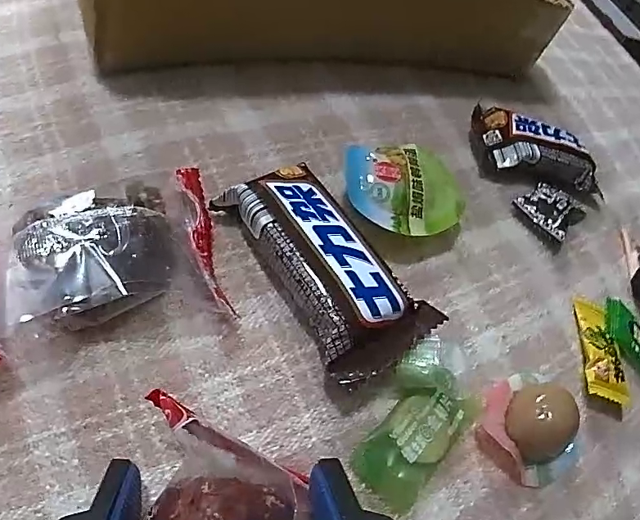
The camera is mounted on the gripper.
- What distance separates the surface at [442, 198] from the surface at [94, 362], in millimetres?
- 131mm
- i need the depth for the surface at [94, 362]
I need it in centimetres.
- 12.9cm
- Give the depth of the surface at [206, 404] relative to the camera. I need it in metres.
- 0.133m
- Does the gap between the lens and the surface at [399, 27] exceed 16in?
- No
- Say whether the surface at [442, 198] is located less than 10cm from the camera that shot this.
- No
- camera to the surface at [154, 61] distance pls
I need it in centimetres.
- 18.9cm
